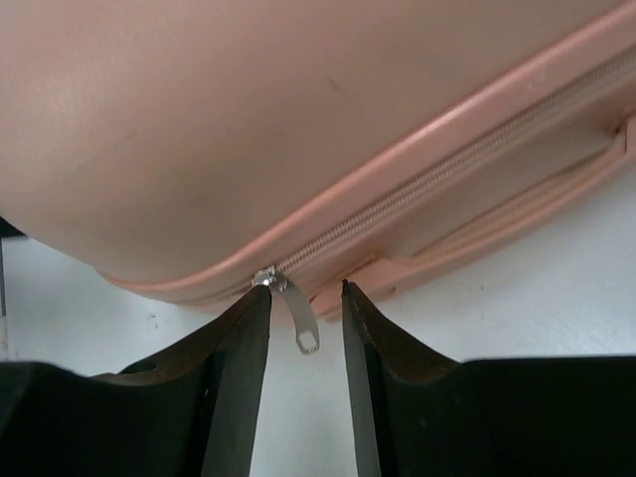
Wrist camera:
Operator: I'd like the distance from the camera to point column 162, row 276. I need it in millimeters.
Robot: Somewhere near 168 millimeters.
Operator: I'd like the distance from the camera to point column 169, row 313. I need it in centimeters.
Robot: It's 35.4 centimeters away.
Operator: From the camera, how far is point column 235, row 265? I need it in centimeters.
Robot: Roughly 16.2 centimeters.
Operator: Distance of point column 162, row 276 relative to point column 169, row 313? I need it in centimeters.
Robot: 20.5 centimeters or so.
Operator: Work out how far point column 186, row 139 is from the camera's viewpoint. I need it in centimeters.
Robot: 12.3 centimeters or so.
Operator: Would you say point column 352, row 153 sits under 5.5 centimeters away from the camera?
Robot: no
